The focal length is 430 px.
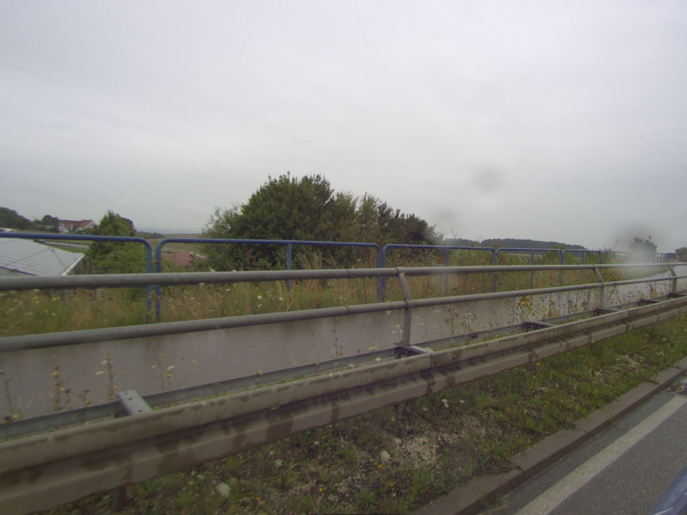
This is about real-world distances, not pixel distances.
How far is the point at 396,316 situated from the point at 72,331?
4.77 meters

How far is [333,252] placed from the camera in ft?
108

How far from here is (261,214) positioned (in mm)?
30155

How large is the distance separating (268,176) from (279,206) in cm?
397

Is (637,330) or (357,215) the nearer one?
(637,330)

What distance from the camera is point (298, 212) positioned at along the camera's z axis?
3078 cm

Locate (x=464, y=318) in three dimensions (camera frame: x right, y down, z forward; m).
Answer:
(2.01, 0.97, 6.99)

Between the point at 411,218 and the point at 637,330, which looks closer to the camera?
the point at 637,330

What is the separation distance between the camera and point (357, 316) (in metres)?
7.31

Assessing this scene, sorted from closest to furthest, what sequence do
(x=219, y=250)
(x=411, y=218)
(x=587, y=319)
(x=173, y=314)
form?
(x=173, y=314), (x=587, y=319), (x=219, y=250), (x=411, y=218)

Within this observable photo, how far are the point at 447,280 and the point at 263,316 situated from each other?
4479mm

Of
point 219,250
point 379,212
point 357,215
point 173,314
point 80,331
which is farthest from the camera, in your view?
point 379,212

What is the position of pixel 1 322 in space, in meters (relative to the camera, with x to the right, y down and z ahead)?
(-3.71, 0.68, 4.80)

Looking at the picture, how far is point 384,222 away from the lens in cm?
3554

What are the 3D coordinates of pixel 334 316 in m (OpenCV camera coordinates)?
(-0.15, 0.93, 6.98)

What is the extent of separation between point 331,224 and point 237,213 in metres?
8.12

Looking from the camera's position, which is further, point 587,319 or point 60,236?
point 587,319

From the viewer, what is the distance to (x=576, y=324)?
632 centimetres

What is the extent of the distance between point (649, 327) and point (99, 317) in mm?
8010

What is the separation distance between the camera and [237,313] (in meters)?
6.79

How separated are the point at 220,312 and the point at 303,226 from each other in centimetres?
2504

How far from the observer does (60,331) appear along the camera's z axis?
5.00 meters

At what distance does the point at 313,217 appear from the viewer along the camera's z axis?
32.8 meters
